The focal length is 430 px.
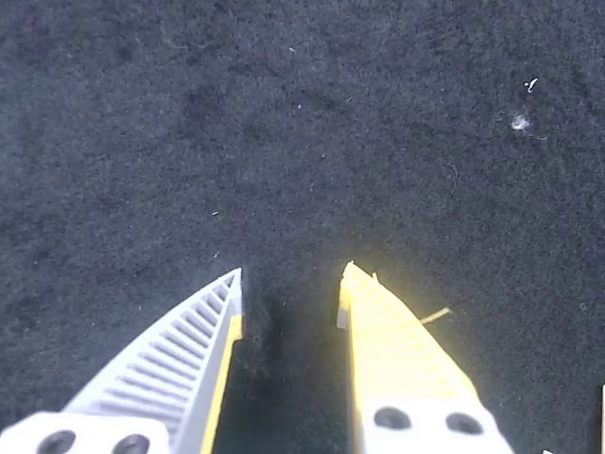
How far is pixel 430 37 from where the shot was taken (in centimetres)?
17.5

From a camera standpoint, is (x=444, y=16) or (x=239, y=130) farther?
(x=444, y=16)

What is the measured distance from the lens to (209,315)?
0.11 metres

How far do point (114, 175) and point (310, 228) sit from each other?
0.07 m

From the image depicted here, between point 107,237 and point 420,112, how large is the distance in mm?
126

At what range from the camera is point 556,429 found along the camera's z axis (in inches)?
7.46

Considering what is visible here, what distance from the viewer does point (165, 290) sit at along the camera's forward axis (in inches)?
5.70

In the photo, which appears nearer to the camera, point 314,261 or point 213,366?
point 213,366

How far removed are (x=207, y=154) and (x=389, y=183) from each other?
0.233 ft

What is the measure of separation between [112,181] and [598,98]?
213 mm

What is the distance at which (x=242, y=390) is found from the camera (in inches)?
5.98

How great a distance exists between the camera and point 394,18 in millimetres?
170

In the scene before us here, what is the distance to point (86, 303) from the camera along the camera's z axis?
138 millimetres

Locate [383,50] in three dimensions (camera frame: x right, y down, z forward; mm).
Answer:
(32, -69, 169)

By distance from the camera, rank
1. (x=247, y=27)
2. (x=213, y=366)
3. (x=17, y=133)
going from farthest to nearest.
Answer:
1. (x=247, y=27)
2. (x=17, y=133)
3. (x=213, y=366)

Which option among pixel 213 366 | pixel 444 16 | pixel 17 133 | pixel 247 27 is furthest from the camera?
pixel 444 16

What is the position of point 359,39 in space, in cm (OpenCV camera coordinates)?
(2.3, -7.3, 16.6)

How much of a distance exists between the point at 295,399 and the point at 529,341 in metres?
0.11

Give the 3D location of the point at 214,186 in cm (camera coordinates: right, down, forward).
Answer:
(-3.1, -1.4, 15.0)

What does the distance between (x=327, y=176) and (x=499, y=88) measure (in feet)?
0.29

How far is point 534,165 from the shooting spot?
0.19 metres

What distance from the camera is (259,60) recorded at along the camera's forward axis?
0.507ft

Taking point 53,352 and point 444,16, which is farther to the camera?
point 444,16
